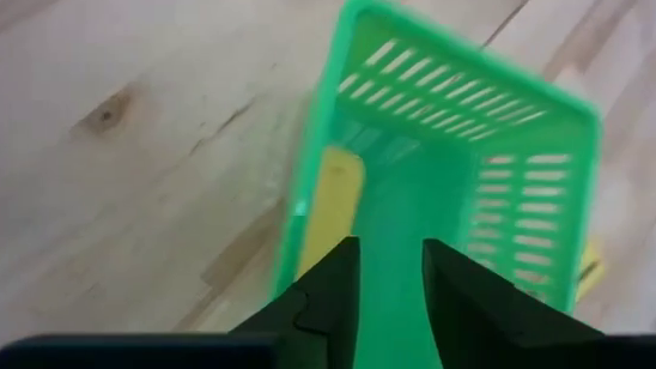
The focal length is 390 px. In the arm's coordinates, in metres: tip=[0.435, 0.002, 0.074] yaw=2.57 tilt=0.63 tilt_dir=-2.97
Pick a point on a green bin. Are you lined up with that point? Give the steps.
Green bin: pixel (450, 171)
Going straight down, the gripper lands at: (328, 242)
Error right in the image: about 0.067 m
Error up in the image: about 0.030 m
Image right, in the arm's axes = (cos(yaw), sin(yaw)) = (cos(2.57), sin(2.57)) = (-0.841, 0.541)
Image up, in the arm's axes = (-sin(yaw), cos(yaw)) = (-0.541, -0.841)
Move = error right * image right + error up * image up = 0.067 * (-0.841, 0.541) + 0.030 * (-0.541, -0.841) = (-0.073, 0.011) m
Goal = tip + move = (0.435, 0.002) + (-0.073, 0.011) = (0.362, 0.013) m
Distance to move = sqrt((-0.073)^2 + 0.011^2) = 0.074 m
Lined up (within 0.02 m)? 0.074 >= 0.02, so no
